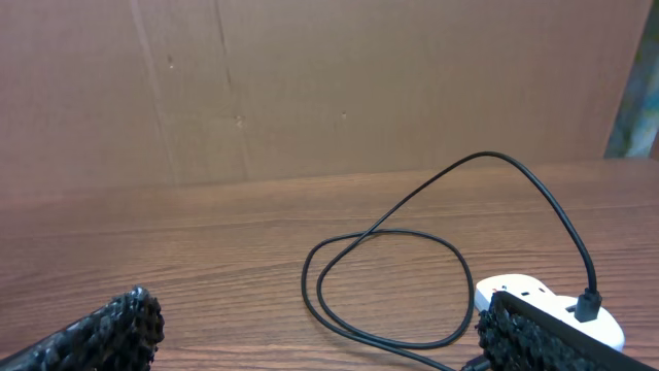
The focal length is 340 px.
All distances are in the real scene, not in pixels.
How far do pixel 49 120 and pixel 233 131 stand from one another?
34.7cm

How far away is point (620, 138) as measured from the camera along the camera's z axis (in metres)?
0.60

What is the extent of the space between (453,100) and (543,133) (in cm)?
17.9

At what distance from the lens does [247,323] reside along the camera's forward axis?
0.33 metres

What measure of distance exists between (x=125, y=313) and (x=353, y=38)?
549 millimetres

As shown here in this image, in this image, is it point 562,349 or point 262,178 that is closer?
point 562,349

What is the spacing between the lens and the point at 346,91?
1.907 feet

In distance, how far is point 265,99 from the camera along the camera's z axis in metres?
0.59

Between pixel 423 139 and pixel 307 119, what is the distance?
0.706 feet

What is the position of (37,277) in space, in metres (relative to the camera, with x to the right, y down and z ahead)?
(-0.370, 0.120, 0.423)

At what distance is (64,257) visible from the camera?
1.518 ft

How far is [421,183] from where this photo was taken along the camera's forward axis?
1.891 feet

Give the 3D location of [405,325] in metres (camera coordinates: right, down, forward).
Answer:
(0.073, 0.132, 0.310)

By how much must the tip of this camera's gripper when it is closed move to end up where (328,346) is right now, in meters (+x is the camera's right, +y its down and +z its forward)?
(0.003, 0.110, 0.202)

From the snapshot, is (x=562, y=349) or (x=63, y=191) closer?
(x=562, y=349)

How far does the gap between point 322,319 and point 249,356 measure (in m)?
0.07

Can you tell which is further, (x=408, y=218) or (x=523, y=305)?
(x=408, y=218)

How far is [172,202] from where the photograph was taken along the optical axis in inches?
23.30

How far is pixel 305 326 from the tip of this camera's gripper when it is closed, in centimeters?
24.7

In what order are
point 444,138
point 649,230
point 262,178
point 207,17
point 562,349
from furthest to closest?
1. point 262,178
2. point 444,138
3. point 207,17
4. point 649,230
5. point 562,349

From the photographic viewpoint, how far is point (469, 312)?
1.027 ft

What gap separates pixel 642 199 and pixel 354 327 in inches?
18.38

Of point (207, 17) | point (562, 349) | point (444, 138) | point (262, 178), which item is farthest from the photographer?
point (262, 178)

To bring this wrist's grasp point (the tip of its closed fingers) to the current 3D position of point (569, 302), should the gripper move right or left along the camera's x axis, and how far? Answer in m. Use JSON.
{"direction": "right", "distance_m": 0.187}

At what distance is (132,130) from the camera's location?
623 mm

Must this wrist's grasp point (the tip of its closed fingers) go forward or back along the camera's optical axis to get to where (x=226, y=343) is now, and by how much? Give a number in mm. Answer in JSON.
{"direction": "forward", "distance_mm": 213}

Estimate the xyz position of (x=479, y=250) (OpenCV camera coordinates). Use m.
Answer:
(0.184, 0.080, 0.400)
